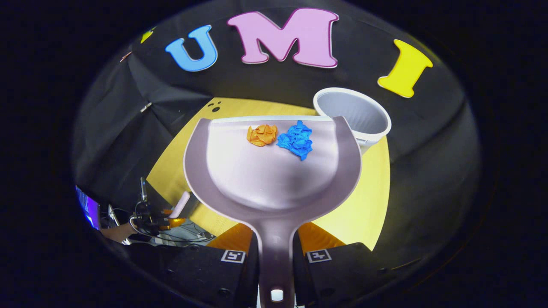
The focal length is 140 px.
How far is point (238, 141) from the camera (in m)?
0.182
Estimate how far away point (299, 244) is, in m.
0.085
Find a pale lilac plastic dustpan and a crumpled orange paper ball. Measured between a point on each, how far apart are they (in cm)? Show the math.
Pale lilac plastic dustpan: at (274, 176), depth ~ 16.6 cm
Crumpled orange paper ball: at (261, 135), depth ~ 17.4 cm
Difference across the image ~ 6.0 cm
Depth difference = 17.4 - 16.6 = 0.8 cm
Straight-line distance = sqrt(difference across the image**2 + depth difference**2) = sqrt(6.0**2 + 0.8**2) = 6.1 cm
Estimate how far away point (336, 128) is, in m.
0.173
